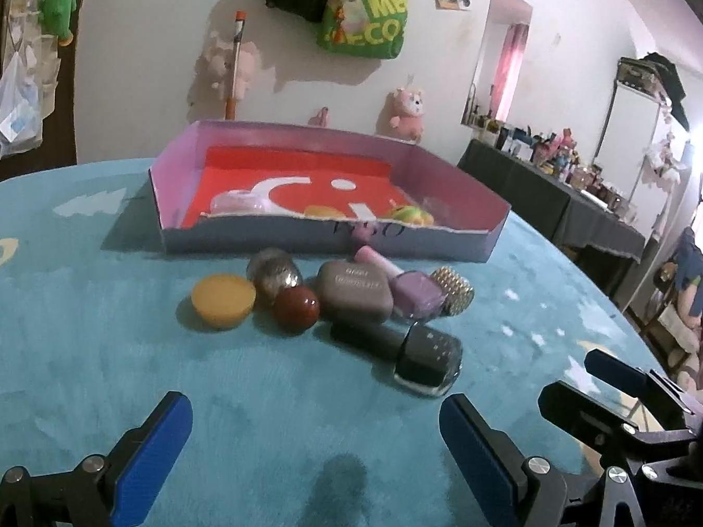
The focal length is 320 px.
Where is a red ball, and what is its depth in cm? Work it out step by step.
Pixel: (297, 304)
Opposite edges: (273, 315), (319, 304)
Size in pixels = √((319 - 273)² + (315 - 304)²) = 47 px
True size ≈ 2.7 cm
Distance = focal length × true size / size in pixels = 320 × 2.7 / 47 = 18.4 cm
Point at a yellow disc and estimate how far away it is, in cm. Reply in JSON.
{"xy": [225, 297], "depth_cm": 17.9}
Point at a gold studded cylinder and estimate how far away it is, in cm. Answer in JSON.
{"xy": [460, 292], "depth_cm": 21.5}
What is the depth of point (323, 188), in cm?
38.0
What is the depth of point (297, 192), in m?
0.354
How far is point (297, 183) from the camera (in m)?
0.378
